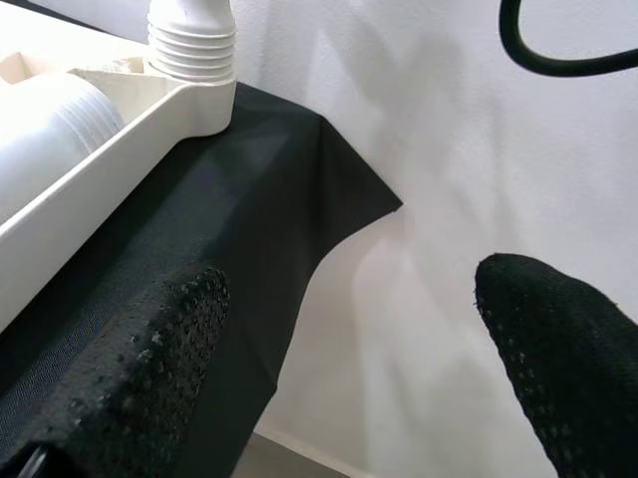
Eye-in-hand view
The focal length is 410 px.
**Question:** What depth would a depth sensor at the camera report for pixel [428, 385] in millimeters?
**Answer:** 496

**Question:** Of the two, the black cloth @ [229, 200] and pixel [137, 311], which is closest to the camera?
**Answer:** pixel [137, 311]

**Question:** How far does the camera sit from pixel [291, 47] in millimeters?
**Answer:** 304

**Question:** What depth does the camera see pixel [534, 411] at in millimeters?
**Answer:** 74

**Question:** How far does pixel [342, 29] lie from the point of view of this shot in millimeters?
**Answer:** 286

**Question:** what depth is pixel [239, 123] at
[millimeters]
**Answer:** 309

